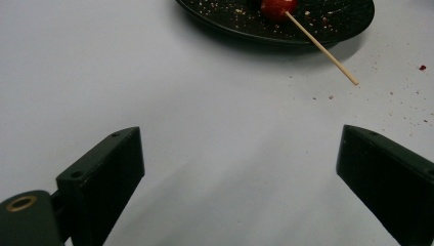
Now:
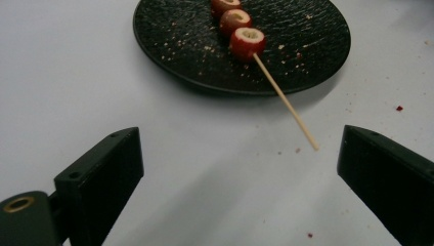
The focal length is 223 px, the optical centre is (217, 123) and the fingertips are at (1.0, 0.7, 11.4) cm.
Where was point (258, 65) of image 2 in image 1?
[291, 21]
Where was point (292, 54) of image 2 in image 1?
[318, 19]
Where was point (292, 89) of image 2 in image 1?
[324, 41]
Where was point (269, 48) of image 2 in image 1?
[296, 14]
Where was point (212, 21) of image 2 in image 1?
out of view
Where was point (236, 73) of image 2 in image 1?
[269, 29]
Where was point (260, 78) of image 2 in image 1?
[292, 34]
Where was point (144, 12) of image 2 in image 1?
out of view
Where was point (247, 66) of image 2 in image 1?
[278, 25]
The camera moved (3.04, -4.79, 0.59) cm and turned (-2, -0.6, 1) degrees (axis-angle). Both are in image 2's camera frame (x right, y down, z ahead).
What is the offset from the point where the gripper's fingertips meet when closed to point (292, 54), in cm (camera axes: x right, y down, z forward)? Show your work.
Same point in image 1: (318, 19)
Lens distortion: small
With the camera's turn undone = (318, 19) rotated by (2, 0.6, -1) degrees = (321, 7)
Shift in y = 7 - 54 = -47 px
Pixels from centre = 7 - 123 = -116 px
Depth = (focal length * move down - pixels from centre * move ahead) / shift = (223 * (-4.79) - (-116) * 0.59) / (-47) = (-1068.17 - (-68.44)) / (-47) = -999.73 / (-47) = 21.3 cm
Right of the camera = (x - centre x) * depth / focal length = (292 - 217) * 21.3 / 223 = 7.2 cm
Down from the camera = (y - centre y) * depth / focal length = (54 - 123) * 21.3 / 223 = -6.6 cm
From the fingertips = (right, down, depth) - fingertips = (7.2, -6.6, 21.3) - (1.0, 0.7, 11.4) = (6.2, -7.3, 9.9) cm
Is that point where the fingertips would close? no
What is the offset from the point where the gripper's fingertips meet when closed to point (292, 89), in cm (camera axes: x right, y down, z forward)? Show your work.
Same point in image 1: (324, 41)
Lens distortion: small
With the camera's turn undone = (324, 41) rotated by (2, 0.6, -1) degrees = (327, 30)
Shift in y = 30 - 89 = -59 px
Pixels from centre = 30 - 123 = -93 px
Depth = (focal length * move down - pixels from centre * move ahead) / shift = (223 * (-4.79) - (-93) * 0.59) / (-59) = (-1068.17 - (-54.87)) / (-59) = -1013.3 / (-59) = 17.2 cm
Right of the camera = (x - centre x) * depth / focal length = (292 - 217) * 17.2 / 223 = 5.8 cm
Down from the camera = (y - centre y) * depth / focal length = (89 - 123) * 17.2 / 223 = -2.6 cm
From the fingertips = (right, down, depth) - fingertips = (5.8, -2.6, 17.2) - (1.0, 0.7, 11.4) = (4.8, -3.3, 5.8) cm
Is that point where the fingertips would close? no
